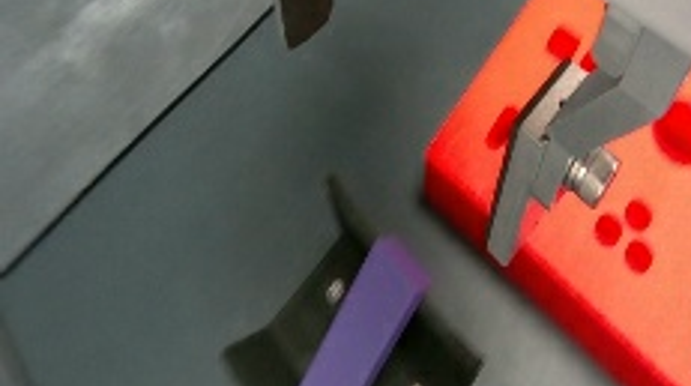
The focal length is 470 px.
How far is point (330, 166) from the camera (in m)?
0.367
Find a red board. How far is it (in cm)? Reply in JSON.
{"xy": [662, 285], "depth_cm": 26.9}
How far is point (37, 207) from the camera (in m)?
0.361
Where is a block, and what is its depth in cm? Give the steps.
Position in the image: (390, 288)
Edges: (330, 330), (385, 360)
Size in the image = √((385 − 330)² + (360 − 330)²) = 63 px
Physical size ≈ 3.6 cm
Depth = focal length × physical size / size in the image = 470 × 3.6 / 63 = 26.9 cm
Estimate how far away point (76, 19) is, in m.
0.355
